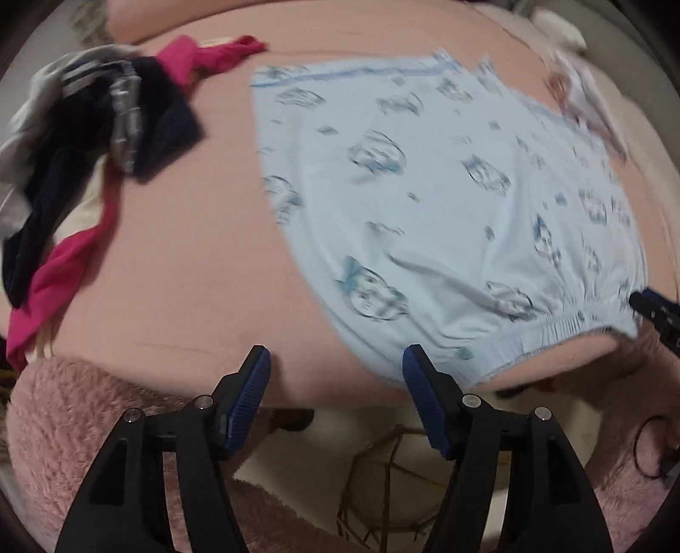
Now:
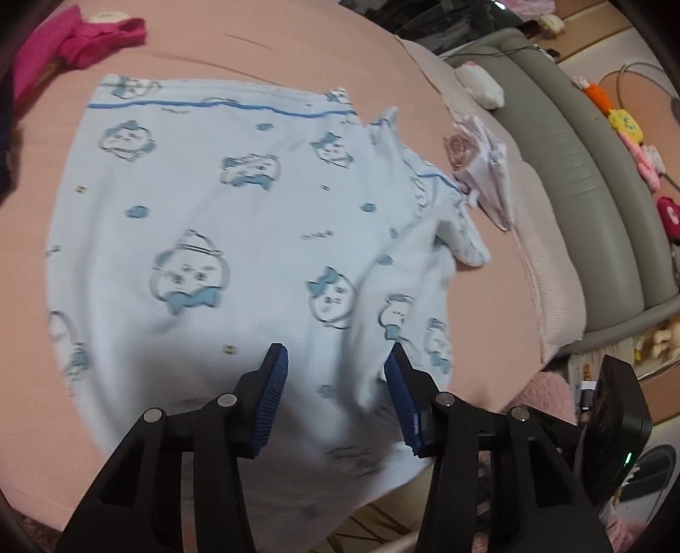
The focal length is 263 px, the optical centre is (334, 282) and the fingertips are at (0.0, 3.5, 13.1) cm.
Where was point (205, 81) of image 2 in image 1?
[337, 61]
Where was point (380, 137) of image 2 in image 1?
[486, 79]
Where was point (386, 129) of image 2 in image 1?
[489, 74]
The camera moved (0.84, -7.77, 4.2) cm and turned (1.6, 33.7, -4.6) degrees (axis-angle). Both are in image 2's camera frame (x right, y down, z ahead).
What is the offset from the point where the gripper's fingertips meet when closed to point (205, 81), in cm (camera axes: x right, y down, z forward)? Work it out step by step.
Same point in image 1: (337, 61)
Lens distortion: too large to triangulate
Estimated depth ≈ 15.1 cm
Right of the camera ≈ -10.9 cm
Down from the camera ≈ -16.9 cm
From the fingertips = (right, down, depth) − fingertips = (-10.9, -16.9, 15.1) − (0.0, 3.5, 13.1) = (-10.9, -20.4, 2.0) cm
Between the fingers? no
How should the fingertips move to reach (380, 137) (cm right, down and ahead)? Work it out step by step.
Same point in image 1: (486, 79)
Lens distortion: too large to triangulate
Estimated depth ≈ 23.9 cm
Right of the camera ≈ 4.7 cm
Down from the camera ≈ -15.0 cm
From the fingertips = (right, down, depth) − fingertips = (4.7, -15.0, 23.9) − (0.0, 3.5, 13.1) = (4.7, -18.5, 10.8) cm
Between the fingers? no
